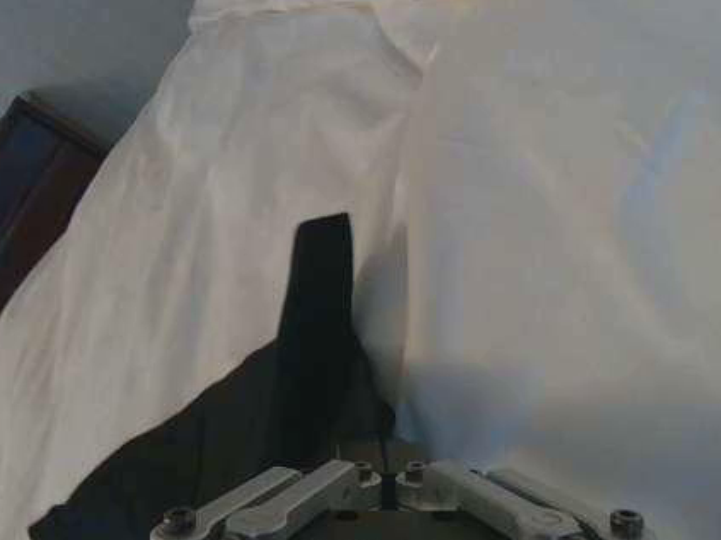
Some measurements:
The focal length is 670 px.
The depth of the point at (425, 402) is 10 inches.
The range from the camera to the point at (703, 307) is 7 inches.
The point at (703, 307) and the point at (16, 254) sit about 117 inches from each other.
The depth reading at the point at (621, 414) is 8 inches.
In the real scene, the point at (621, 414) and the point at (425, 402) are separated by 3 inches, point to point.
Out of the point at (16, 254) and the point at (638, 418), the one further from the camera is the point at (16, 254).
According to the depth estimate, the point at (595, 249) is 9 inches from the camera.
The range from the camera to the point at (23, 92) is 119 inches.
